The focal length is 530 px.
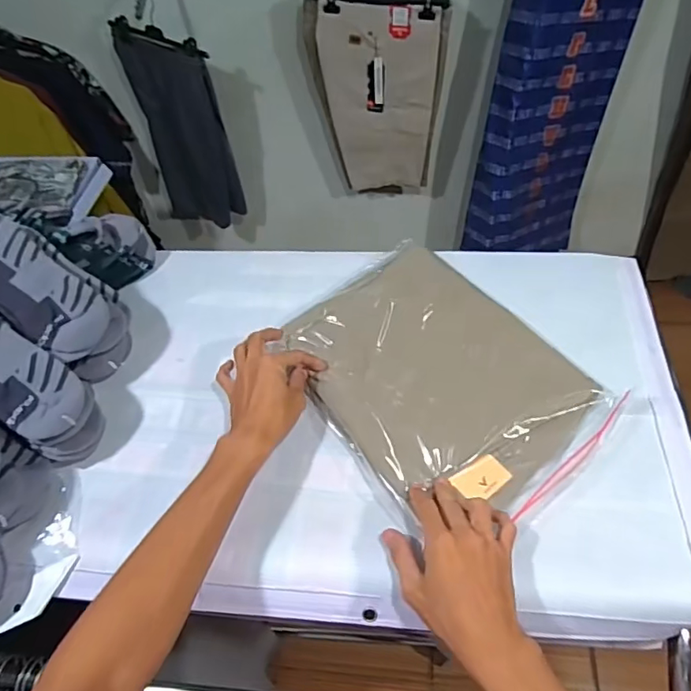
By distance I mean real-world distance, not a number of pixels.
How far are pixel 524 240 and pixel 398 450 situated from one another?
1.302 m

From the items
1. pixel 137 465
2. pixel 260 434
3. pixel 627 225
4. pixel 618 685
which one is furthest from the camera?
pixel 627 225

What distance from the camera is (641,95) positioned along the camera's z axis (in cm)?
164.9

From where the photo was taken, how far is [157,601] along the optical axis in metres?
0.425

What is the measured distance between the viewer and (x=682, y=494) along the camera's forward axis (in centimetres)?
52.7

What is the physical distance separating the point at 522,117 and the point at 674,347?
1049 millimetres

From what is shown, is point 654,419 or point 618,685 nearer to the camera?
point 654,419

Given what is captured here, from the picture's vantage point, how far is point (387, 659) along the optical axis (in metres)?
1.292

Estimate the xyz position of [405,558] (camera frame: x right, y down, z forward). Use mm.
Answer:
(55, 197, 492)

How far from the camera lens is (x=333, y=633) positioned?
50.99 inches

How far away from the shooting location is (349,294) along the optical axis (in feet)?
2.305

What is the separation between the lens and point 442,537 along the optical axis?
454mm

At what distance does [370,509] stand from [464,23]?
4.743 ft

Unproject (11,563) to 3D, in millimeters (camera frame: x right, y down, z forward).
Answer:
(-338, 221, 541)

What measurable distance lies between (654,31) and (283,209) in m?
1.213

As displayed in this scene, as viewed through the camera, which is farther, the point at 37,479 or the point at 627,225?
the point at 627,225

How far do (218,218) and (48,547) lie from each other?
127.9cm

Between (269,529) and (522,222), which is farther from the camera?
(522,222)

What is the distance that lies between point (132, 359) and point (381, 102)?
106.3 cm

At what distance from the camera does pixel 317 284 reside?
72.1cm

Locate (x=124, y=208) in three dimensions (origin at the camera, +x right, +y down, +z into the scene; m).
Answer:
(-0.631, -0.390, 1.523)

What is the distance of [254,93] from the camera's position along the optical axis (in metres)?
1.563

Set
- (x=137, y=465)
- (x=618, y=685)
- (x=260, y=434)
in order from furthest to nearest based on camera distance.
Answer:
(x=618, y=685), (x=137, y=465), (x=260, y=434)
